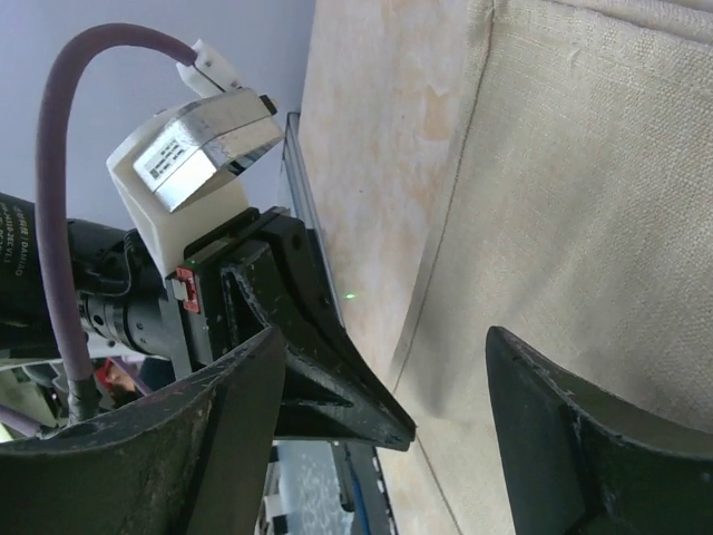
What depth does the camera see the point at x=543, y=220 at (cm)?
17.9
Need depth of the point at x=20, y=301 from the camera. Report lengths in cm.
20.6
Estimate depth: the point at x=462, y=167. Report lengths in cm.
23.7
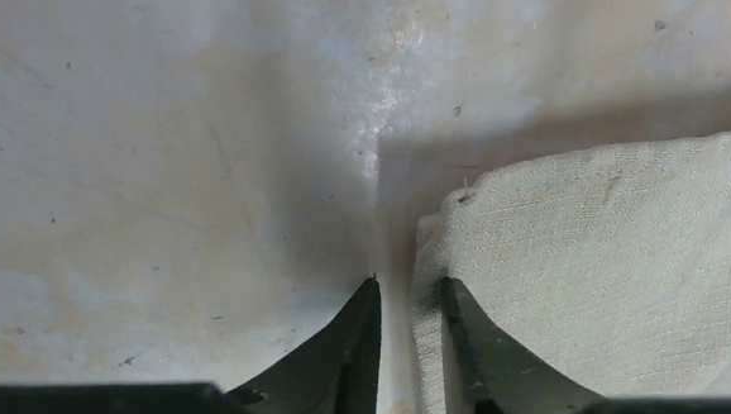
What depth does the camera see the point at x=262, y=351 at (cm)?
14.9
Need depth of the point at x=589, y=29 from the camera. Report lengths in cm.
13.8
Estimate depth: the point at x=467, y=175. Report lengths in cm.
14.6
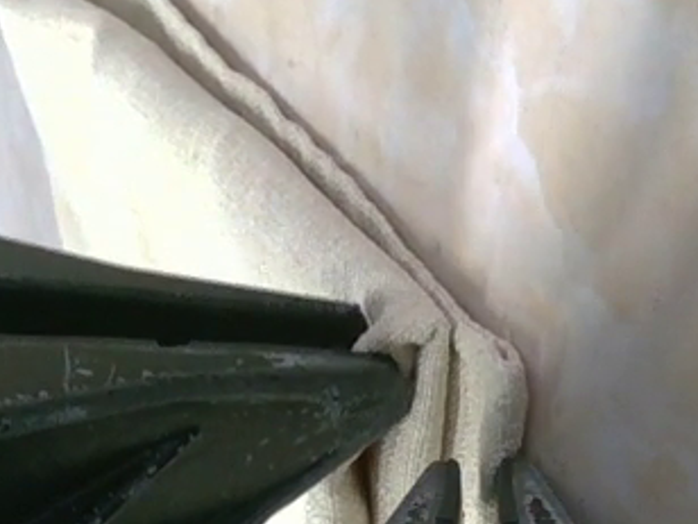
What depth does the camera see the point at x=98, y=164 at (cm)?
27.9
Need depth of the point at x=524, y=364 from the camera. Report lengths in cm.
14.2
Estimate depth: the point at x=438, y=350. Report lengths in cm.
15.1
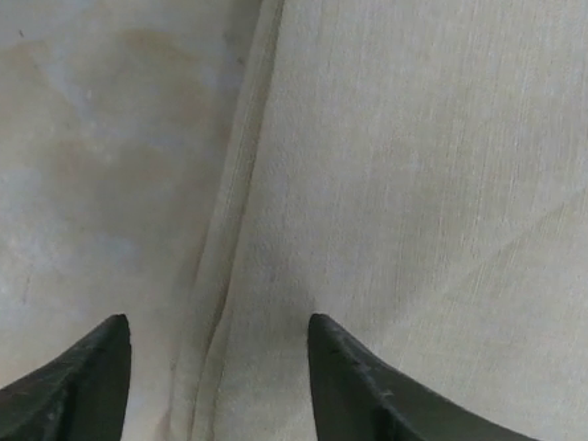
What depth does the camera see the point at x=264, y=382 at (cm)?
17.4
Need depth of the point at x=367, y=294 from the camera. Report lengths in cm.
17.7
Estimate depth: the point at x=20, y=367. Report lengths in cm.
15.5
